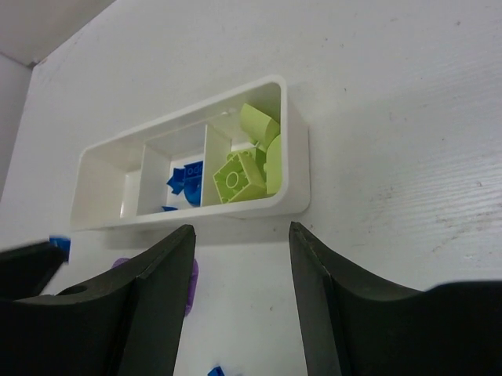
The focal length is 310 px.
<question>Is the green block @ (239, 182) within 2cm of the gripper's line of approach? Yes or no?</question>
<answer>no</answer>
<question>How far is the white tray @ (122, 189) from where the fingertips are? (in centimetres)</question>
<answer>29.1</answer>
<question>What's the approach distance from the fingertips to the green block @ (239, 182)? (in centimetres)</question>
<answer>7.2</answer>
